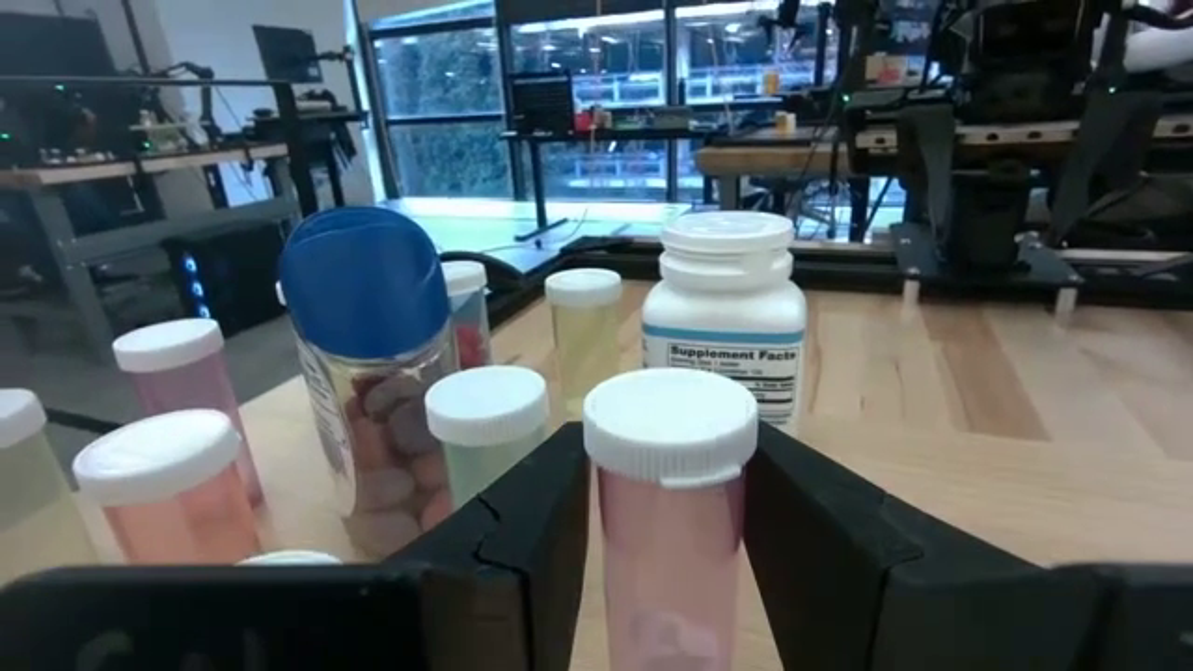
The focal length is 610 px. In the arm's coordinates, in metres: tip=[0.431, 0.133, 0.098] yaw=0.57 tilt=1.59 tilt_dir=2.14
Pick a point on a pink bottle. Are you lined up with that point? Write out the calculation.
Pink bottle: pixel (666, 504)
Spot straight below the gripper: (658, 446)
Gap right in the image ~ -0.001 m
Gap up in the image ~ -0.023 m
Image right, in the arm's axes = (cos(yaw), sin(yaw)) = (cos(0.57), sin(0.57)) = (0.842, 0.540)
Image up, in the arm's axes = (-sin(yaw), cos(yaw)) = (-0.540, 0.842)
Move = gap right * image right + gap up * image up = -0.001 * (0.842, 0.540) + (-0.023) * (-0.540, 0.842) = (0.012, -0.020) m
Target = tip + move = (0.431, 0.133) + (0.012, -0.020) = (0.443, 0.113) m
Distance to move = sqrt(0.012**2 + (-0.020)**2) = 0.023 m
Lined up (within 0.02 m)? 0.023 >= 0.02, so no
